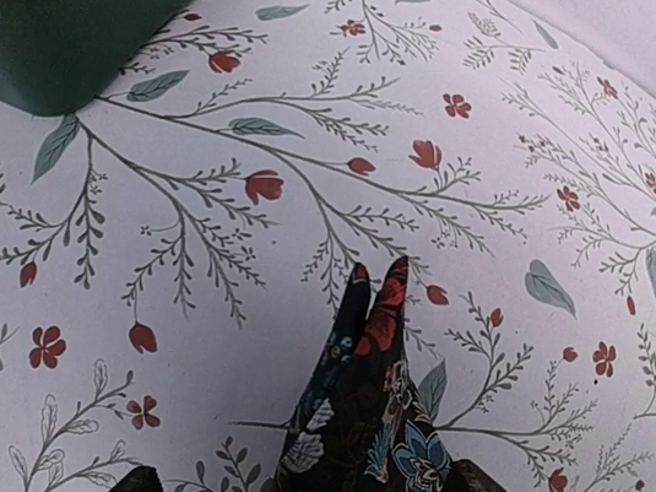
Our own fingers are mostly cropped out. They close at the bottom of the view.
> how much to move the arm left or right and up or down so it lines up with the green compartment tray at pixel x=41, y=46
1: 0.10 metres to the right; 0.11 metres down
2: 0.10 metres to the left; 0.11 metres up
3: 0.10 metres to the left; 0.11 metres down
4: 0.10 metres to the right; 0.11 metres up
2
> Tool tip moves 0.036 metres along its heading. Still short of the green compartment tray at pixel x=41, y=46 afterwards?
1: Yes
2: No
1
